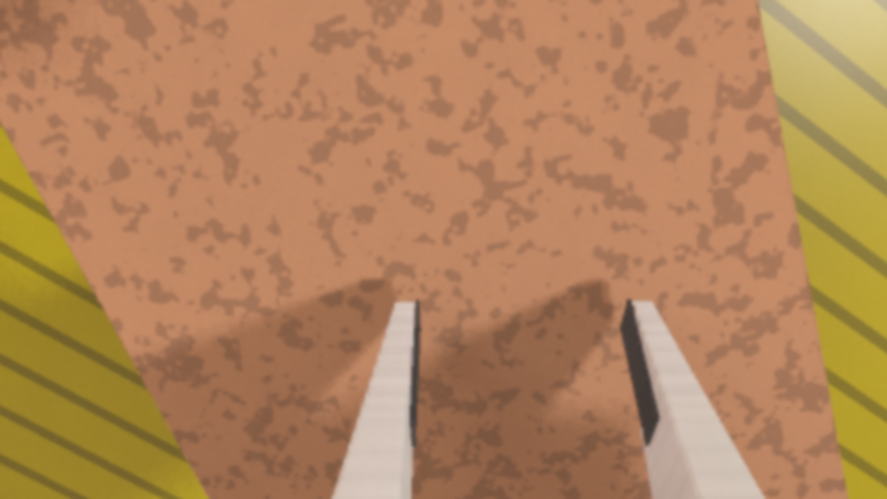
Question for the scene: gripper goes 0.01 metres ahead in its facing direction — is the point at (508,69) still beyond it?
yes

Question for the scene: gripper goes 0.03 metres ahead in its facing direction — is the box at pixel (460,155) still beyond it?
no

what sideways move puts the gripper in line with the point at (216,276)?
left 4.9 centimetres

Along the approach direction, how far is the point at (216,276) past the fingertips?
0.8 centimetres

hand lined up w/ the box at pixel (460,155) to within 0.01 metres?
no

